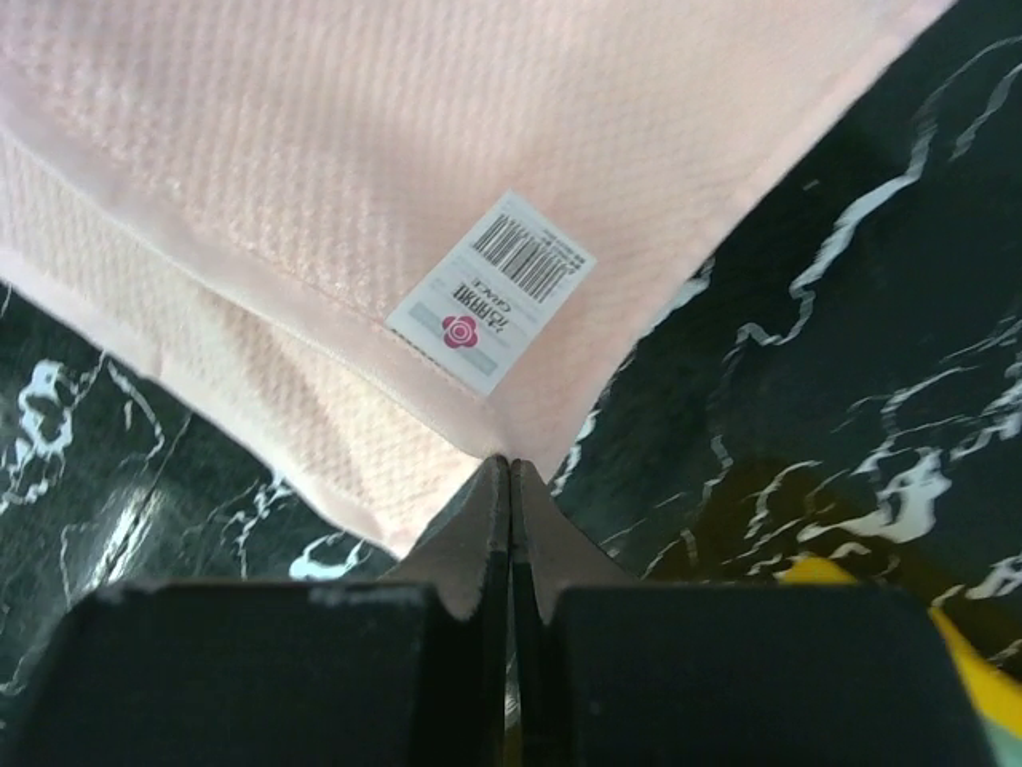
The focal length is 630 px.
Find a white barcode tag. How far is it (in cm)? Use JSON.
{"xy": [487, 299], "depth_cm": 15.7}
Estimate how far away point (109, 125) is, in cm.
14.6
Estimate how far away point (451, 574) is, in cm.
8.1
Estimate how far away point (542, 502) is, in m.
0.113
